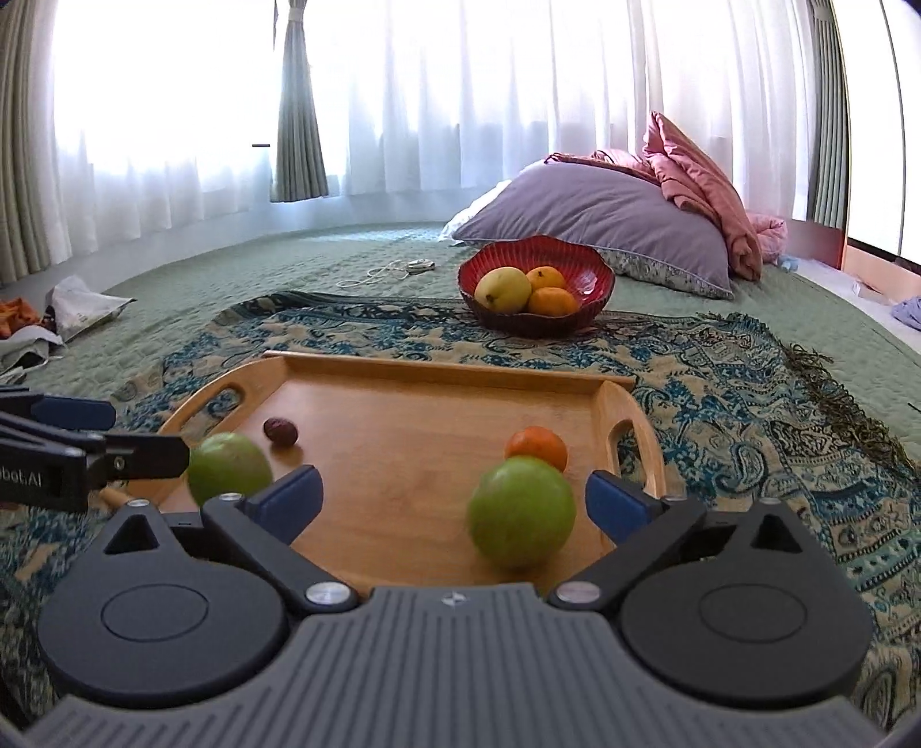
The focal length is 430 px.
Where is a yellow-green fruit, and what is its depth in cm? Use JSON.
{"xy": [503, 289], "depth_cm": 54.0}
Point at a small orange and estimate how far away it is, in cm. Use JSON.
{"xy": [539, 442], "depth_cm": 26.4}
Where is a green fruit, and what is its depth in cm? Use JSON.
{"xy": [522, 507], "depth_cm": 19.3}
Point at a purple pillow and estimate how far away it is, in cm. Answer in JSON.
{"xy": [612, 211], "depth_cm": 85.9}
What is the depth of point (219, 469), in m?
0.218
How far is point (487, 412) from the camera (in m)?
0.359
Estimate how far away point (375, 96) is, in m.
1.510
